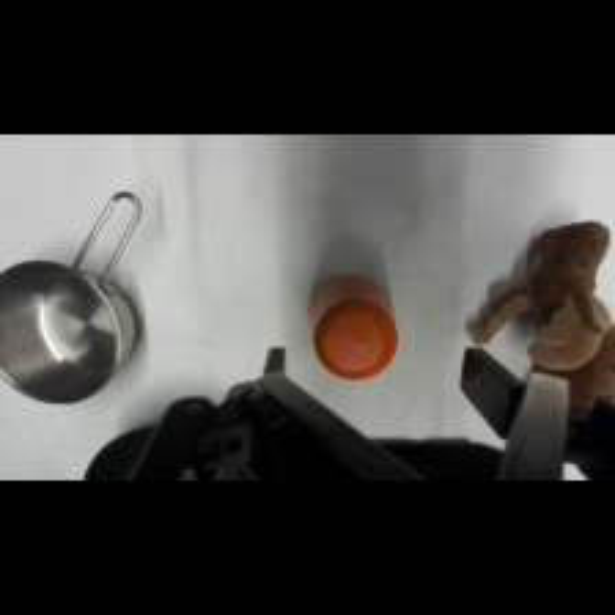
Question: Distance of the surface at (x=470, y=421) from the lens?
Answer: 0.338m.

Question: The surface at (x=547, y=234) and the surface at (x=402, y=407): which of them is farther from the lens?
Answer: The surface at (x=402, y=407).

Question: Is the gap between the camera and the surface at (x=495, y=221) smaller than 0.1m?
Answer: No.

